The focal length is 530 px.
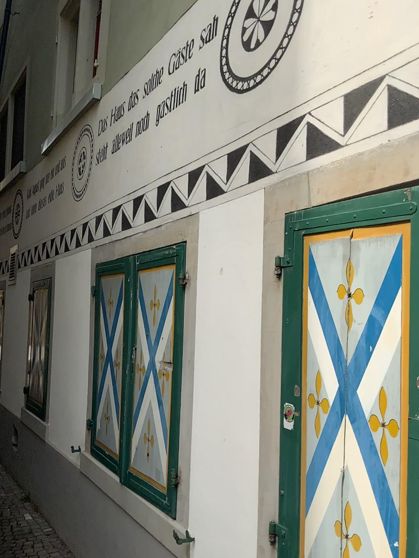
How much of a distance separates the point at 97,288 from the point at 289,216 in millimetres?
2428

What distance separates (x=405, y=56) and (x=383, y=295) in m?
0.78

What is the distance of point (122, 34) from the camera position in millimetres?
4489

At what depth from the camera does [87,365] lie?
14.0 ft

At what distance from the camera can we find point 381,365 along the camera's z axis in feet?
5.71

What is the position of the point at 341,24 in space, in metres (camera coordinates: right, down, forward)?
(0.50, -0.97, 2.02)

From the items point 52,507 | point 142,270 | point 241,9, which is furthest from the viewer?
point 52,507

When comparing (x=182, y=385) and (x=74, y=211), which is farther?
(x=74, y=211)

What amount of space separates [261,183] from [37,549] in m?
3.74

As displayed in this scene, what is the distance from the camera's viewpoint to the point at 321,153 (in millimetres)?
2064

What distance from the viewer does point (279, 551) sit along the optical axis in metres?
2.09

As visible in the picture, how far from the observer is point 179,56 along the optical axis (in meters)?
3.32

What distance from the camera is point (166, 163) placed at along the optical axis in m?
3.21

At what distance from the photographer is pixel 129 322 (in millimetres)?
3541

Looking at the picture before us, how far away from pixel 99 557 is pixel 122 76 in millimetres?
3645

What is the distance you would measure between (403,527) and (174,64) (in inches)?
113

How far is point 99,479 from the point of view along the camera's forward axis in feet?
12.6

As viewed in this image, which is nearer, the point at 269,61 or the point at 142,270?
the point at 269,61

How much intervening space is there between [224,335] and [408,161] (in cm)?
122

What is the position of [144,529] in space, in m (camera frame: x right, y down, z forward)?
(-0.39, 1.49, 3.14)

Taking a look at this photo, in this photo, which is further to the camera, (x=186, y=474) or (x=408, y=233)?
(x=186, y=474)

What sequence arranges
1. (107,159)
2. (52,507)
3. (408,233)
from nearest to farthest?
(408,233) → (107,159) → (52,507)

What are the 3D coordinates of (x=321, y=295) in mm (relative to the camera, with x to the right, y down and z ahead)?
(419, 63, 1998)
